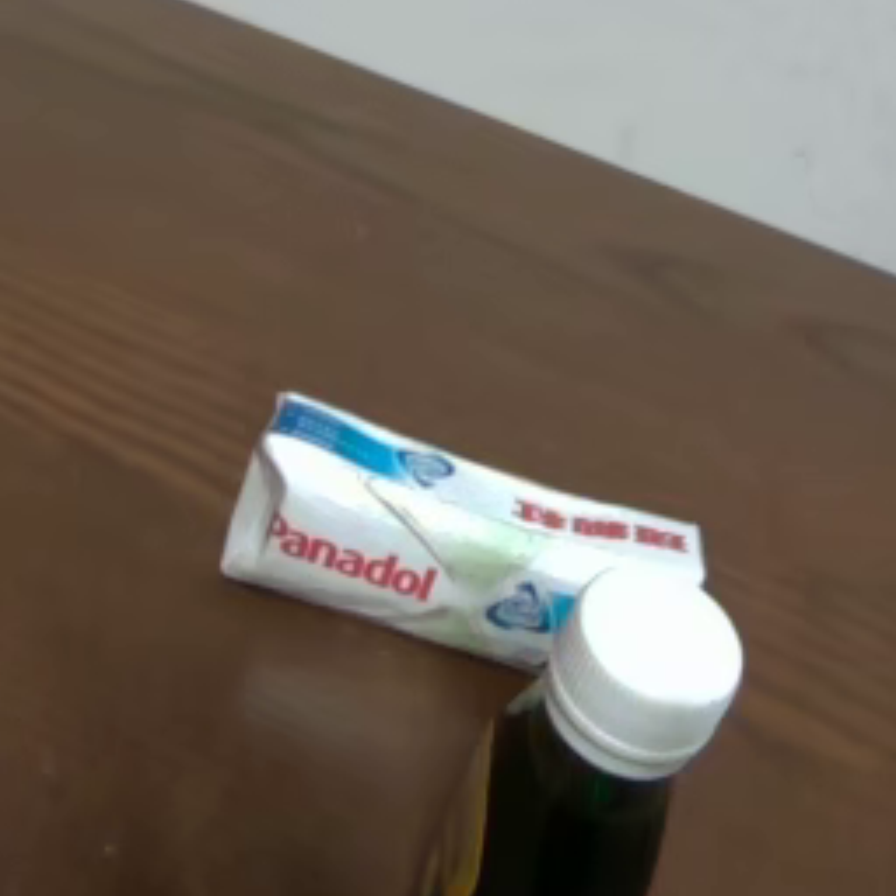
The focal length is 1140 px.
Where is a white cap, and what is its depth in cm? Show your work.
Pixel: (645, 670)
Edge pixels: (596, 764), (687, 583)
Apparent size = sqrt((687 - 596)^2 + (764 - 583)^2) = 203 px
Physical size: about 3.4 cm
Distance from the camera = focal length * physical size / apparent size = 1140 * 3.4 / 203 = 19.1 cm
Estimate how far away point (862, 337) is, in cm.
54.7
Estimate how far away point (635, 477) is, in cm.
40.8
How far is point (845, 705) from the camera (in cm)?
34.3
